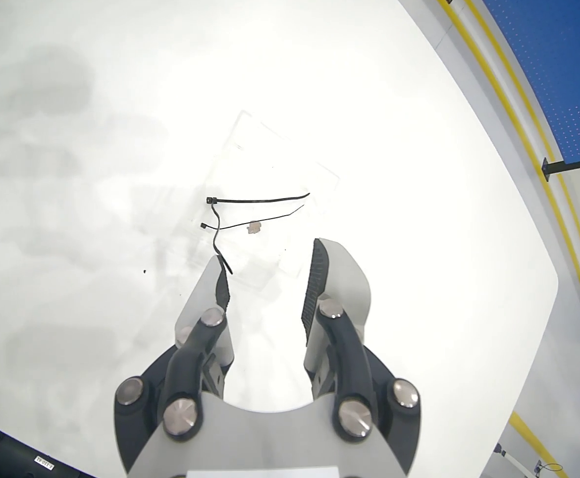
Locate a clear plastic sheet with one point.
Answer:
[284, 183]

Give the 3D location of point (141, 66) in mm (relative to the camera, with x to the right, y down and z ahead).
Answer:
(-120, -139, 179)

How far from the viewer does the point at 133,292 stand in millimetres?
172

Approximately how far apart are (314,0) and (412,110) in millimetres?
175

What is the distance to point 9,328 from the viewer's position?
138 millimetres

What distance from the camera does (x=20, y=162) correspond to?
0.144m

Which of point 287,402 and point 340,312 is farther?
point 287,402

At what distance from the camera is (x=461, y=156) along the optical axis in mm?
352

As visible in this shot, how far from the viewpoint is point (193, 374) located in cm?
6.5

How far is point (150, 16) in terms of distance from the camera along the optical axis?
183 millimetres

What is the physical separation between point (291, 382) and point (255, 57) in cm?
31.4

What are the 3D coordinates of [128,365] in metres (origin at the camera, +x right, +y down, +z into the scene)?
(-0.123, 0.097, 0.169)

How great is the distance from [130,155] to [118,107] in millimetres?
39

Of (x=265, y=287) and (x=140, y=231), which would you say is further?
(x=265, y=287)

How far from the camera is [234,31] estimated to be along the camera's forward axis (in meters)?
0.214

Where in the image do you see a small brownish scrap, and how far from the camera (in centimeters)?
[253,226], 21.3 centimeters

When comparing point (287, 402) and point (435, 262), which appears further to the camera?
point (435, 262)

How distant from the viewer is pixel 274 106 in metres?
0.228

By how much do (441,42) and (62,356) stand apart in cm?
207.5
